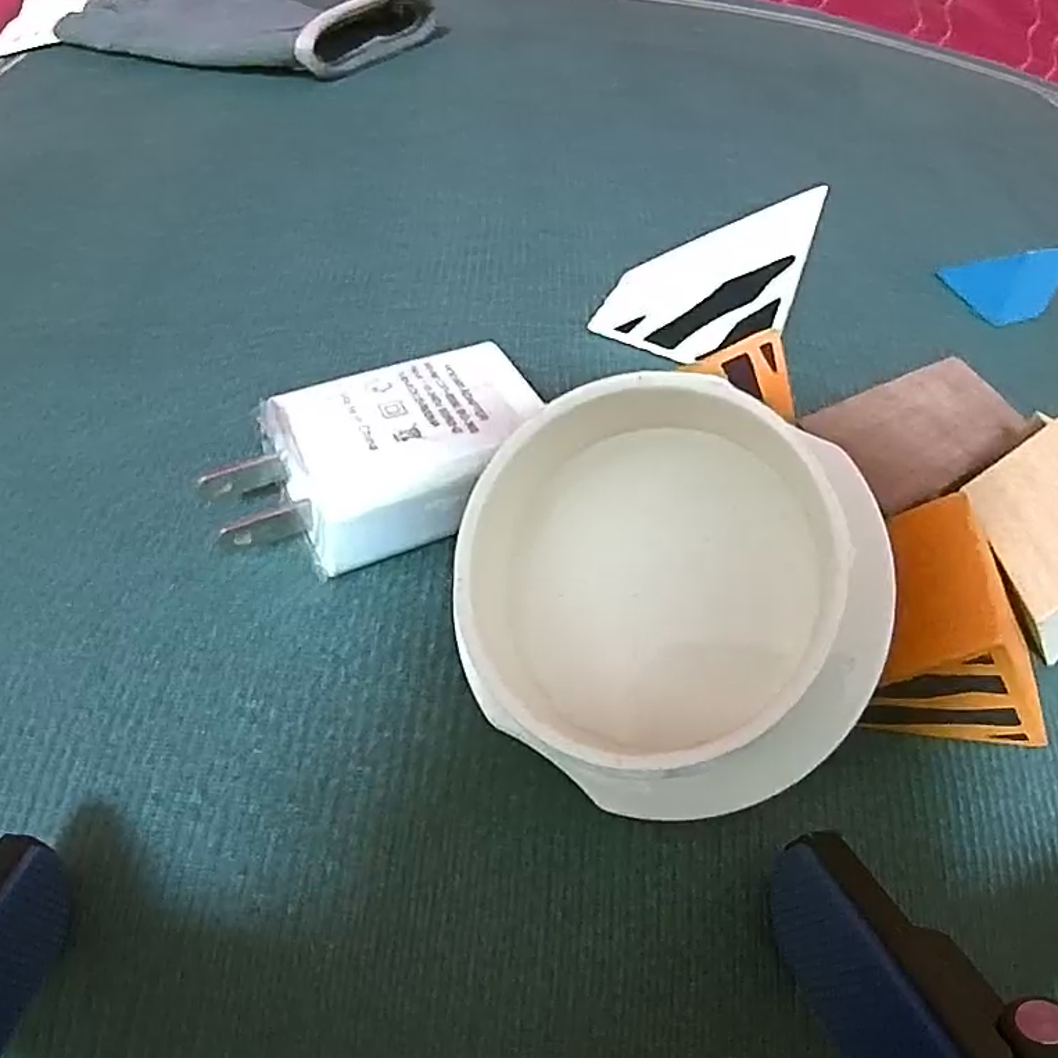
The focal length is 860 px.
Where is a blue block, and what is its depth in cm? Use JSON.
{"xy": [1007, 291], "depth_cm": 18.7}
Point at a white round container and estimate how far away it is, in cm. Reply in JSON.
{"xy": [675, 573], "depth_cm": 10.7}
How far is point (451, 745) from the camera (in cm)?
12.5
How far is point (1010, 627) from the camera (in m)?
0.107
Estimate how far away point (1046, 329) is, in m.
0.199
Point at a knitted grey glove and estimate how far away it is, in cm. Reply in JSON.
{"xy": [197, 15], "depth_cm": 31.5}
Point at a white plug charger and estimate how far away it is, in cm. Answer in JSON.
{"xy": [375, 461], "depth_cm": 13.1}
